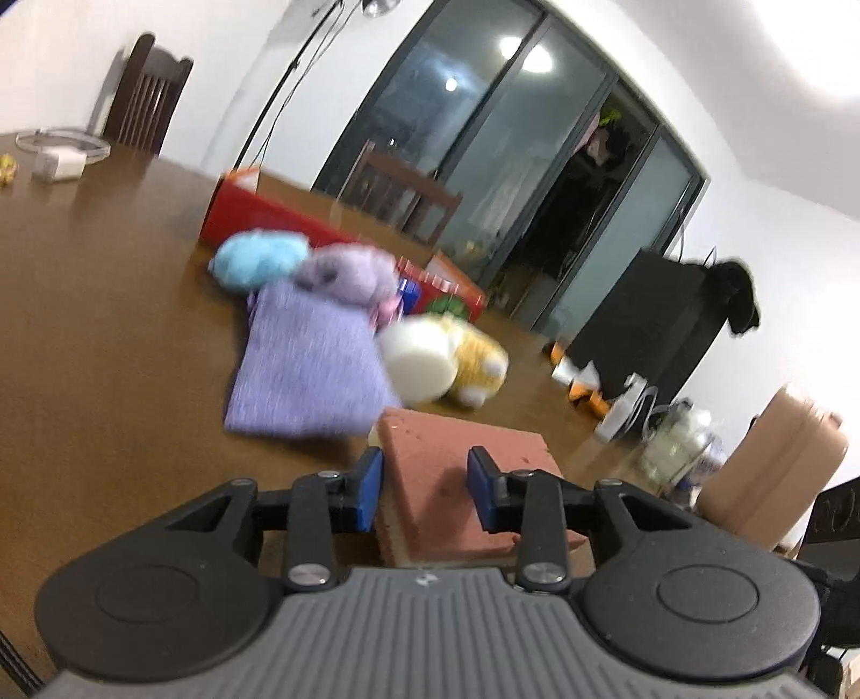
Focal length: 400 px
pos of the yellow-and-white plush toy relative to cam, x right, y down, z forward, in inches 1.6, 0.1, 13.6
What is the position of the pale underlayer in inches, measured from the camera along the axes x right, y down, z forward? -0.6, 2.6, 5.3
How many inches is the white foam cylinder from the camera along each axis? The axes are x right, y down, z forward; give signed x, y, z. -0.3, 0.0, 10.8
